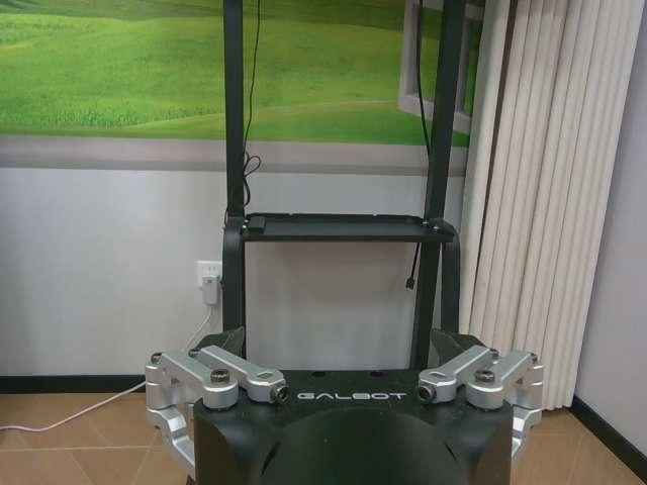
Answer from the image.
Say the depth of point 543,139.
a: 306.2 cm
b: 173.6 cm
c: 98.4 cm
c

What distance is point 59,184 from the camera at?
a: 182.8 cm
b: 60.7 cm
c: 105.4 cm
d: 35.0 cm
c

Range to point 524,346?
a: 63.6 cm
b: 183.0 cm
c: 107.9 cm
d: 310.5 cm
c

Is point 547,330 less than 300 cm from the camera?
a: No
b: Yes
b

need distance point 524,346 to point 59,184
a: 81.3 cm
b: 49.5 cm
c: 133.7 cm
c

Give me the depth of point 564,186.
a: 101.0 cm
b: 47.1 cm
a

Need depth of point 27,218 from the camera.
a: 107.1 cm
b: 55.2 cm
a

